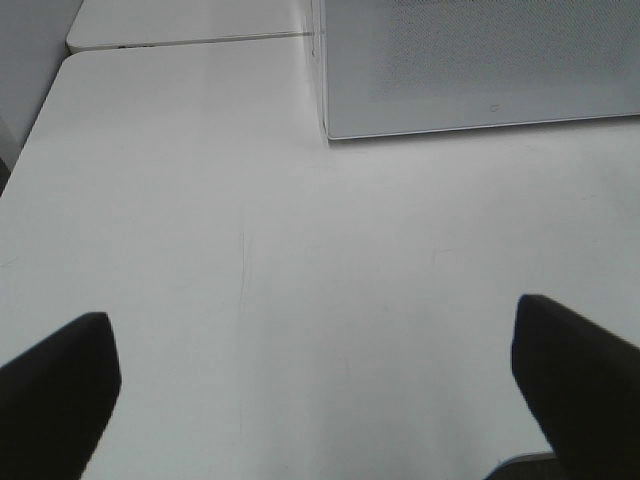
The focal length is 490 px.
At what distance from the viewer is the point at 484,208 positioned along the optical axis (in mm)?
483

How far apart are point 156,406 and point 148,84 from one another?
17.37 inches

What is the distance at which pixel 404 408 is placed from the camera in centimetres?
36.0

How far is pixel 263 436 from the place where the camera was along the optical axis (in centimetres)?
35.2

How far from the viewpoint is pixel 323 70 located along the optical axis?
1.594ft

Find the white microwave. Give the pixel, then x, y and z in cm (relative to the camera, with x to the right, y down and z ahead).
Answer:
(479, 70), at (16.1, -14.8, 49.6)

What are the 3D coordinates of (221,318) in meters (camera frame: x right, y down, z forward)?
(-0.082, 0.085, 0.418)

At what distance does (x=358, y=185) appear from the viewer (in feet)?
1.685

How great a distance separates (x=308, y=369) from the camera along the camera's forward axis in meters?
0.384

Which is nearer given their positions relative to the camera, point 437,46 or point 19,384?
point 19,384

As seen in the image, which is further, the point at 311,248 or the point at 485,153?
the point at 485,153

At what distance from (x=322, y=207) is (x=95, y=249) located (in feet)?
0.729

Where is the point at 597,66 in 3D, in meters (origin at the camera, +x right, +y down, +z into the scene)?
(0.283, -0.154, 0.505)

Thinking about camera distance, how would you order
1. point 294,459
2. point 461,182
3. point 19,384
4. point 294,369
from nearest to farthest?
point 19,384, point 294,459, point 294,369, point 461,182

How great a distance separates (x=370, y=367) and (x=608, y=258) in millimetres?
235

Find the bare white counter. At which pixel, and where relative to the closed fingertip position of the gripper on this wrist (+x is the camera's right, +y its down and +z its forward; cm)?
(250,251), offset (-6.4, 0.0, 34.3)

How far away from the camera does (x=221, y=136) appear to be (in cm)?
57.9

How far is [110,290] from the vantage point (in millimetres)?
443

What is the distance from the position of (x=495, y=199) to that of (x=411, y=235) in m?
0.097
